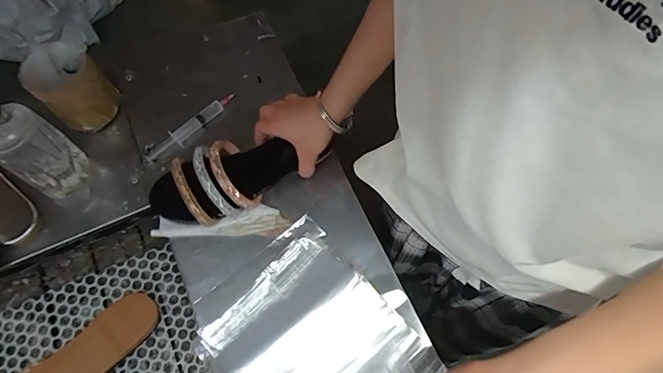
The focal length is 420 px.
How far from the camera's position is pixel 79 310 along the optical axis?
1.762ft

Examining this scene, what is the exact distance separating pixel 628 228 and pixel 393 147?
241 millimetres

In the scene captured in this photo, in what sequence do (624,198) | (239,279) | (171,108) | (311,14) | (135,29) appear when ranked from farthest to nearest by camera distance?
(311,14), (135,29), (171,108), (239,279), (624,198)

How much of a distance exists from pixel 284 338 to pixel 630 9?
44.5cm

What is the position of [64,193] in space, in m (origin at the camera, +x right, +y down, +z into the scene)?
(-0.344, 0.009, 0.549)

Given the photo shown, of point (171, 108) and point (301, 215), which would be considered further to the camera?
point (171, 108)

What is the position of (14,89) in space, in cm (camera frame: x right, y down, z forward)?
(-121.9, -37.2, 163.0)

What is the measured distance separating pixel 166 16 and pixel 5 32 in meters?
0.578

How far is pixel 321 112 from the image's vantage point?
502 millimetres

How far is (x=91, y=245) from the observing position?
575 millimetres

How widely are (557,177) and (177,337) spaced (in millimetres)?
466

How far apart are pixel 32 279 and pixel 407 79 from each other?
1.780 feet

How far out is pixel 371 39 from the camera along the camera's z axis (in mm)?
440

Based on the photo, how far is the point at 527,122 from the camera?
255 mm

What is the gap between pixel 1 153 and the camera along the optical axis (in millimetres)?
442

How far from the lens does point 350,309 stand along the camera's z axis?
51.2 cm

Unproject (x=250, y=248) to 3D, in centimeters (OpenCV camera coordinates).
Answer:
(-10.3, 7.9, 53.6)

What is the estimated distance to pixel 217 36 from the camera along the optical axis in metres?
0.653

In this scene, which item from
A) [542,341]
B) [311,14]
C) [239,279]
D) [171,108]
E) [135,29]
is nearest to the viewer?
[542,341]

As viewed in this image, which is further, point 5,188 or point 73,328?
point 5,188

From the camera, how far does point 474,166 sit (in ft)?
0.990

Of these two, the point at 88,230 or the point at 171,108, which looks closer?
the point at 88,230

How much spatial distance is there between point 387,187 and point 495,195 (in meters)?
0.192
